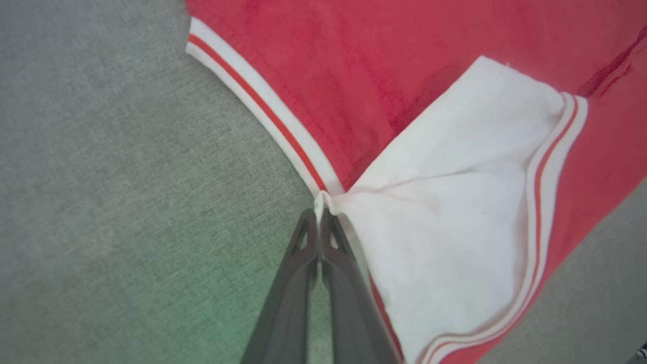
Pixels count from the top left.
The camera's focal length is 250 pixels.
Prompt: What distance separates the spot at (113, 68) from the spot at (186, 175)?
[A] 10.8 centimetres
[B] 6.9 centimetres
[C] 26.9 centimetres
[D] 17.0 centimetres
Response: [B]

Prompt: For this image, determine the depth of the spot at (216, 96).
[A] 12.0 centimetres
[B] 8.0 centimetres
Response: [A]

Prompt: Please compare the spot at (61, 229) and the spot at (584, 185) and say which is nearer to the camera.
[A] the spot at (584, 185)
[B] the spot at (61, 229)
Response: [B]

